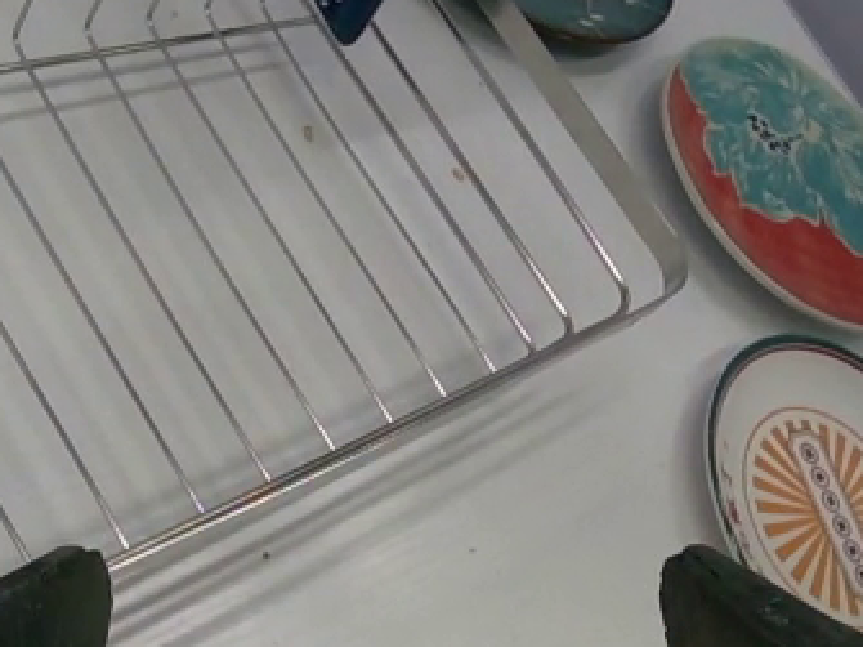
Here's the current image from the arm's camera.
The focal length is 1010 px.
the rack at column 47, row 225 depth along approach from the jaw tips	23.6 cm
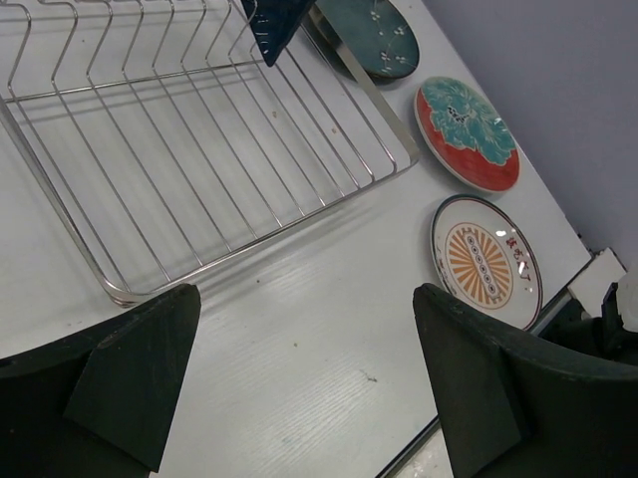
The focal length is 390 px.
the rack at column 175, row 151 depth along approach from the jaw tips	23.1 cm
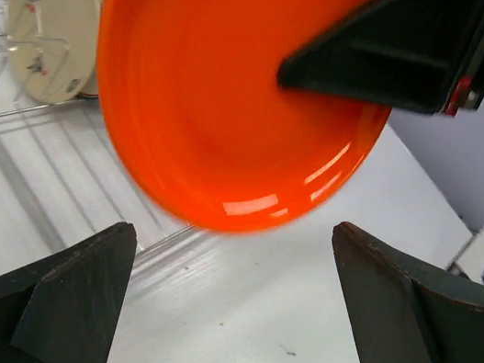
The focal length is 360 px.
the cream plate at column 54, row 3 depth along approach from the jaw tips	29.5 cm
